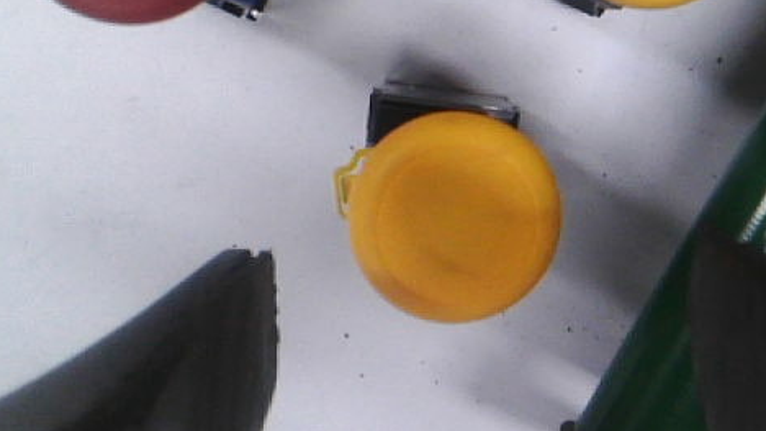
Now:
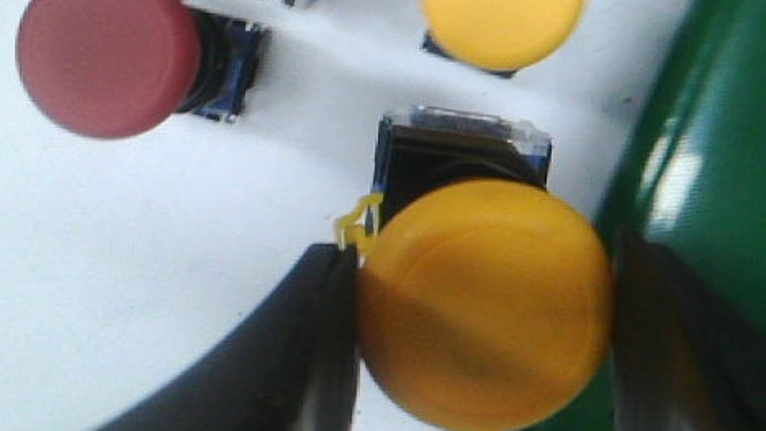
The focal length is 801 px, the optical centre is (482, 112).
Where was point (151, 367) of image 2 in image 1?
[118, 291]
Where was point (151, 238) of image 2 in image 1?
[134, 142]
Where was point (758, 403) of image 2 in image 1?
on the gripper
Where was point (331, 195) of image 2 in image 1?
[356, 122]
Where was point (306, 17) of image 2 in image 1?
out of view
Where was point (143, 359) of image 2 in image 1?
[109, 281]
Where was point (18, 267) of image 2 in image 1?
out of view
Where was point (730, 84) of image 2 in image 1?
out of view
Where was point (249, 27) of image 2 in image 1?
out of view
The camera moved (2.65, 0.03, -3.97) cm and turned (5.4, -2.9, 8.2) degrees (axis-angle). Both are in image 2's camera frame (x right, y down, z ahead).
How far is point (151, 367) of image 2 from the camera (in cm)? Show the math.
In image 1: (118, 291)
Lens distortion: small
Without the rotation = (118, 291) rotated by (-5.4, 2.9, -8.2) degrees = (191, 416)
Shift in y = 416 - 367 = 49 px
Pixels from centre = 416 - 112 = 304 px
Depth = (focal length · move down - pixels from centre · move ahead) / shift = (801 · 0.03 - 304 · (-3.97)) / 49 = (24.03 - (-1206.88)) / 49 = 1230.91 / 49 = 25.1 cm
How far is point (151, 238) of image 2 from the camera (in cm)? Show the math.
In image 1: (134, 142)
Lens distortion: small
Without the rotation = (134, 142) rotated by (-5.4, 2.9, -8.2) degrees = (191, 263)
Shift in x = 191 - 151 = 40 px
Pixels from centre = 191 - 482 = -291 px
Depth = (focal length · move right - pixels from centre · move ahead) / shift = (801 · 2.65 - (-291) · (-3.97)) / 40 = (2122.65 - 1155.27) / 40 = 967.38 / 40 = 24.2 cm
